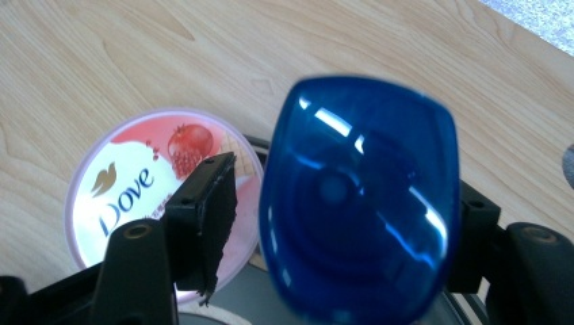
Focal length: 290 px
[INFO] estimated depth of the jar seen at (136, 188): 5.6 inches.
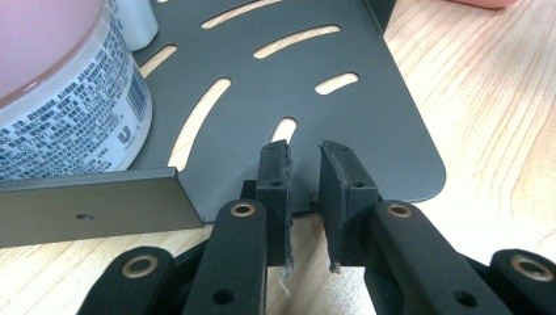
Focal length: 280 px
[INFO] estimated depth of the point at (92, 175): 2.8 inches.
